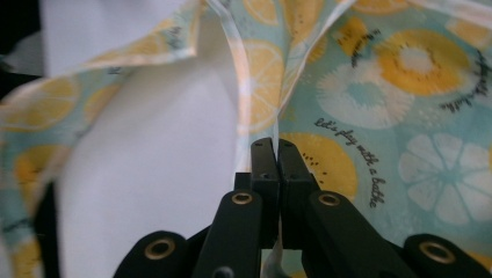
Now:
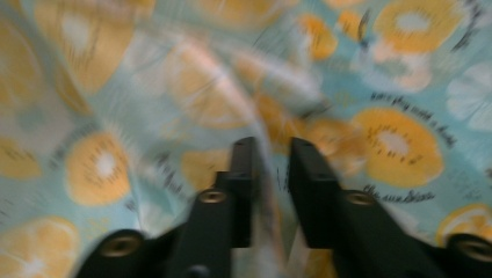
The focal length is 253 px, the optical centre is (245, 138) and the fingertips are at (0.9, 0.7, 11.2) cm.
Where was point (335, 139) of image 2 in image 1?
out of view
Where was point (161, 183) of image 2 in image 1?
[452, 123]
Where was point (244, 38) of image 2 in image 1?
out of view
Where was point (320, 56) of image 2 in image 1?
out of view
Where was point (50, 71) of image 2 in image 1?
out of view
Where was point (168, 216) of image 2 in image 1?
[476, 158]
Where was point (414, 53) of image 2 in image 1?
out of view
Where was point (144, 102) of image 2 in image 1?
[446, 17]
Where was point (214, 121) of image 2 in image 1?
out of view
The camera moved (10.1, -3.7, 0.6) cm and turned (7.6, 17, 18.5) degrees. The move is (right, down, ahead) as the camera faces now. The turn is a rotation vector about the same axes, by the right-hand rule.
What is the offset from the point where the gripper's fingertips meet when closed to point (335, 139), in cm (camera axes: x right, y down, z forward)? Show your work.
Match in image 1: out of view, so can't triangulate
Depth ~ 14.2 cm
Right of the camera = (x - centre x) * depth / focal length = (335 - 245) * 14.2 / 253 = 5.1 cm
Down from the camera = (y - centre y) * depth / focal length = (139 - 138) * 14.2 / 253 = 0.1 cm
From the fingertips = (right, down, depth) - fingertips = (5.1, 0.1, 14.2) - (0.9, 0.7, 11.2) = (4.2, -0.6, 3.0) cm
Between the fingers? no
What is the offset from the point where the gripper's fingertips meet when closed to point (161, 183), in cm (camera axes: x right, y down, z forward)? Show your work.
Match in image 1: (452, 123)
Lens distortion: small
With the camera's turn undone = (452, 123) rotated by (-7.6, -17, -18.5) degrees = (341, 113)
Shift in x = 341 - 161 = 180 px
Pixels from centre = 341 - 245 = 96 px
Depth = (focal length * move right - pixels from centre * move ahead) / shift = (253 * 10.1 - 96 * 0.6) / 180 = (2555.3 - 57.6) / 180 = 2497.7 / 180 = 13.9 cm
Right of the camera = (x - centre x) * depth / focal length = (161 - 245) * 13.9 / 253 = -4.6 cm
Down from the camera = (y - centre y) * depth / focal length = (183 - 138) * 13.9 / 253 = 2.5 cm
From the fingertips = (right, down, depth) - fingertips = (-4.6, 2.5, 13.9) - (0.9, 0.7, 11.2) = (-5.5, 1.8, 2.7) cm
Between the fingers? no
